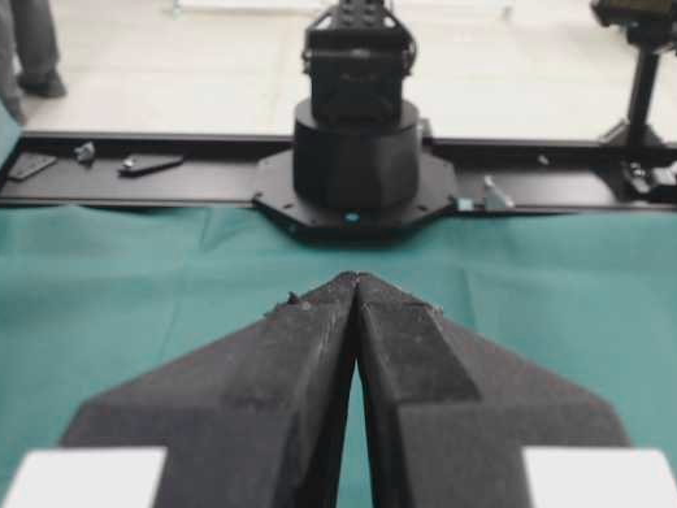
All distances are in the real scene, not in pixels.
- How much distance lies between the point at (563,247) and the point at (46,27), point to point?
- 91.5 inches.
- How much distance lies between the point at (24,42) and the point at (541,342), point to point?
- 94.3 inches.
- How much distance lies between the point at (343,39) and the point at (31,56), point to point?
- 88.8 inches.
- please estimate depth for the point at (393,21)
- 24.2 inches.
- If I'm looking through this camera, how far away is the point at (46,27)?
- 101.6 inches.
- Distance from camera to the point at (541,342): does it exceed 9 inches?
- Yes.
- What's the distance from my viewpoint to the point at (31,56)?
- 102.0 inches.
